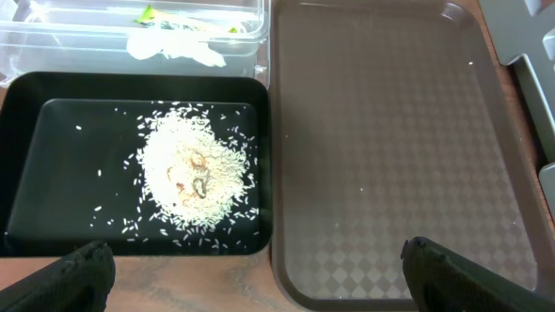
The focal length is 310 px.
Q1. can u tell if the shallow black tray @ (41, 189) is left or right of gripper
Tell me briefly.
A1. Left, no doubt.

Q2. How far forward until the jaws are level with the shallow black tray @ (41, 189)? Answer in a sentence.
A2. The shallow black tray @ (41, 189) is 19.2 centimetres ahead.

